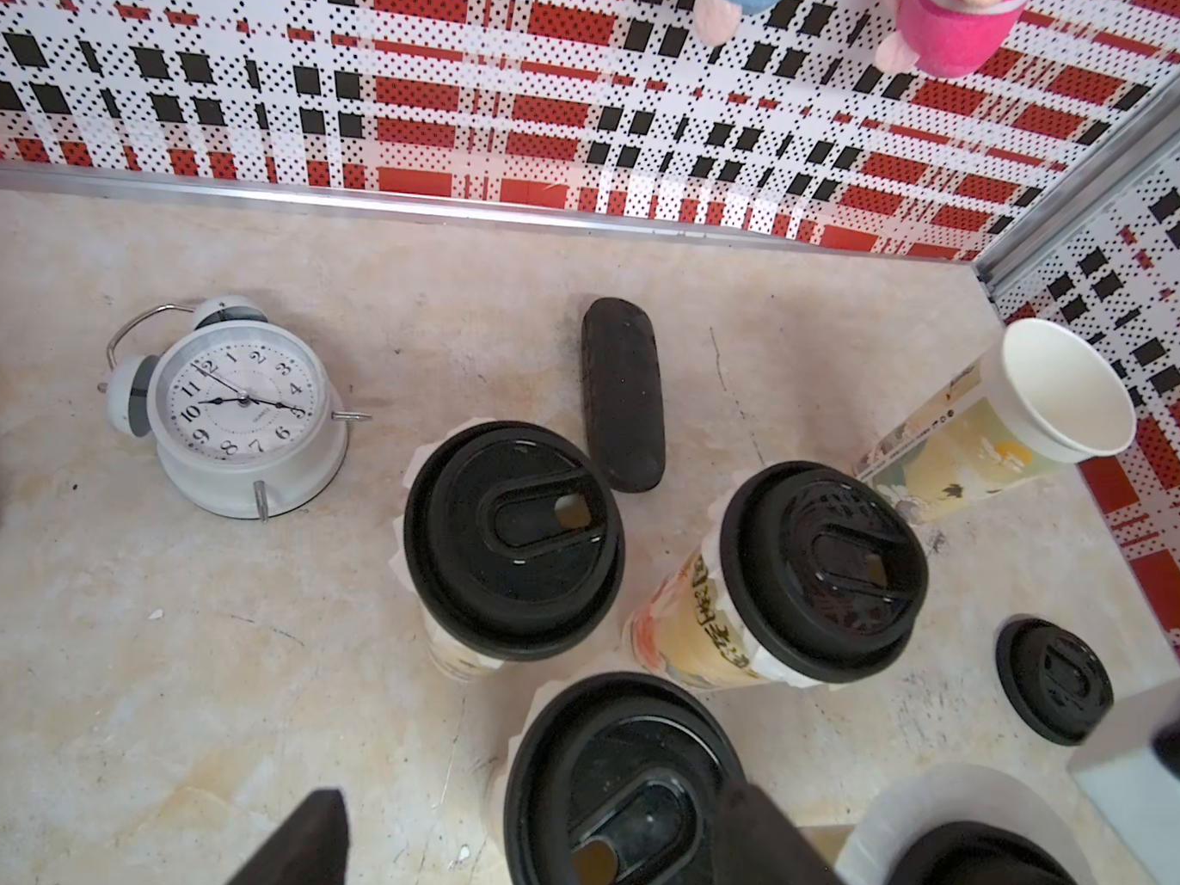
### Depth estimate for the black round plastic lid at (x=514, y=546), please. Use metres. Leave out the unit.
0.212

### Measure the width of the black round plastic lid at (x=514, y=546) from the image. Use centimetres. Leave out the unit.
8.1

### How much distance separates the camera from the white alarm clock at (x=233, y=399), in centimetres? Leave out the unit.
36.2

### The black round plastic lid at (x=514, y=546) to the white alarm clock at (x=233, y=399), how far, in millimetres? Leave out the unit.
245

